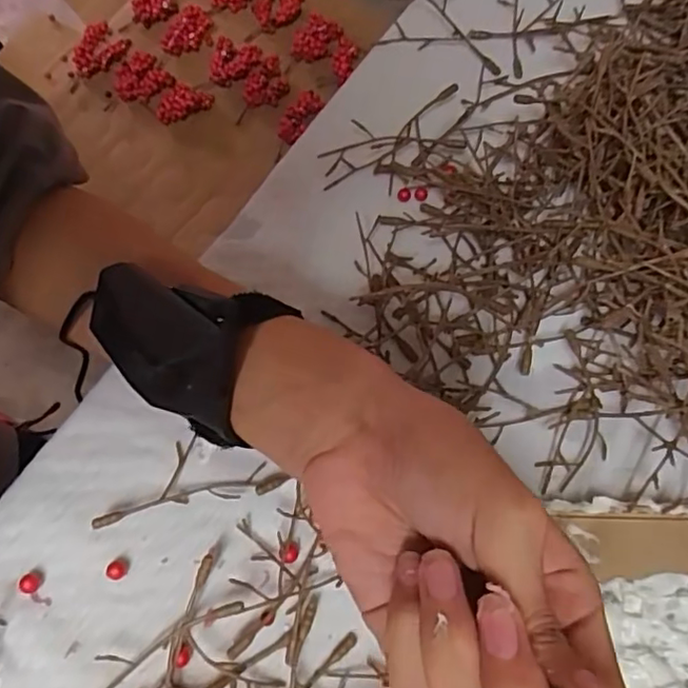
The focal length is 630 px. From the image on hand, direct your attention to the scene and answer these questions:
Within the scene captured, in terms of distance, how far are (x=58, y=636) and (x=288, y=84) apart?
0.606 m

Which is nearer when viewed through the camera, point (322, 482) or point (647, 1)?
point (322, 482)

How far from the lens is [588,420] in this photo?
12.13 inches

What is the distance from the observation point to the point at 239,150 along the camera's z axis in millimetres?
690

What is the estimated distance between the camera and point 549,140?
351 mm

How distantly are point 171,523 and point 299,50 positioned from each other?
1.989ft

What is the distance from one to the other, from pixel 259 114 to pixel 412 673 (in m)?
0.649

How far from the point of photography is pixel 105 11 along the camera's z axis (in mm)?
763

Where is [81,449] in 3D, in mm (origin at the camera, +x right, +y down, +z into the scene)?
(-127, 51, 301)

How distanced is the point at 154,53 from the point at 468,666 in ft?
2.481

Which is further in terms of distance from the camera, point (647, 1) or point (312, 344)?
point (647, 1)

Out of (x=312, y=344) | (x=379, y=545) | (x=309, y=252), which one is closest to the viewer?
(x=379, y=545)

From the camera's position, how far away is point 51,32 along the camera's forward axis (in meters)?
0.782

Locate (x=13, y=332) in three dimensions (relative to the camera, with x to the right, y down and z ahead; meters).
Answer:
(-0.619, -0.022, 1.163)

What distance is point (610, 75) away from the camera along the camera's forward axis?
1.113 feet

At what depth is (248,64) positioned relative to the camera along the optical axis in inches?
28.24

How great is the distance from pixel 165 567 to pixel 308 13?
0.661 metres

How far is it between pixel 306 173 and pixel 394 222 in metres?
0.060

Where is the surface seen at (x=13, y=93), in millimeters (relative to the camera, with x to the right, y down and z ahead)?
(-164, -124, 308)

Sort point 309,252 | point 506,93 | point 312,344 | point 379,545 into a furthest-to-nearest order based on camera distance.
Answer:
point 506,93, point 309,252, point 312,344, point 379,545

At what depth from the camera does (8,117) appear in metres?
0.296

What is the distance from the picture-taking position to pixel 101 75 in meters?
0.726
